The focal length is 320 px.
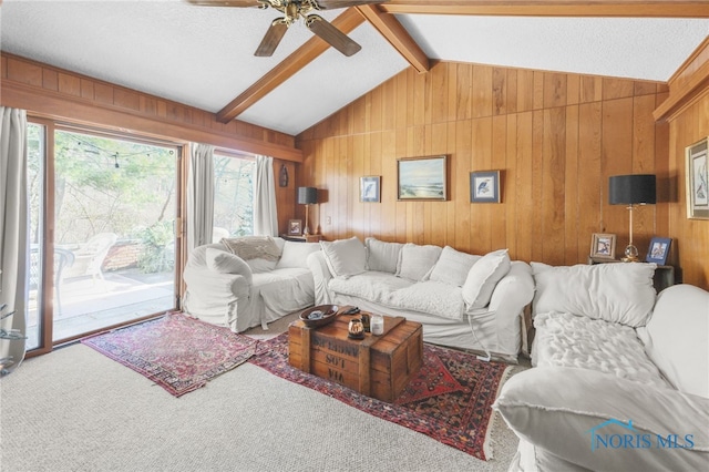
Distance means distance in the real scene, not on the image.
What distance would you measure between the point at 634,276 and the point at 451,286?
1.49 metres

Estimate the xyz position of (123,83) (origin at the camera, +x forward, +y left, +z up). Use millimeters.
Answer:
(3256, 2361, 1557)

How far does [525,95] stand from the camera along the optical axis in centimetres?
353

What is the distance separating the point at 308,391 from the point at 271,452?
568 mm

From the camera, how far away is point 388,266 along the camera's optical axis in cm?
424

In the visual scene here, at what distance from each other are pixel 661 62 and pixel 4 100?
5.32 meters

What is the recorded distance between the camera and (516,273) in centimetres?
292

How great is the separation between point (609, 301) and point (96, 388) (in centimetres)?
388

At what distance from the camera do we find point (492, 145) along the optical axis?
3.75 m

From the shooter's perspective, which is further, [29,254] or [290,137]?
[290,137]

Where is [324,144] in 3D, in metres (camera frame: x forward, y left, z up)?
(5.12, 0.49, 1.47)

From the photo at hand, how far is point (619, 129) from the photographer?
3.11 meters

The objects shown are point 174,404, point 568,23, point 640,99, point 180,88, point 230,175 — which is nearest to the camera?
point 174,404

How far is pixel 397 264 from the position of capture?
13.7 feet

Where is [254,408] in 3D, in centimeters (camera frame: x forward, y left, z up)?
(209, 66, -113)

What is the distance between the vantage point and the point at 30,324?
9.61ft

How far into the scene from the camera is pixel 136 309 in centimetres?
389

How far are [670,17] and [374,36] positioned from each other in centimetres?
247

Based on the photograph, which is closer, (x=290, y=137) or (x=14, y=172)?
(x=14, y=172)

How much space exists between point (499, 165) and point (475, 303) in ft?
5.78

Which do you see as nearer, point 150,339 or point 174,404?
point 174,404

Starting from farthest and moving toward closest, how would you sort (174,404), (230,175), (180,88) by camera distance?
(230,175) > (180,88) > (174,404)

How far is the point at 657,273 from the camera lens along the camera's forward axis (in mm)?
2744
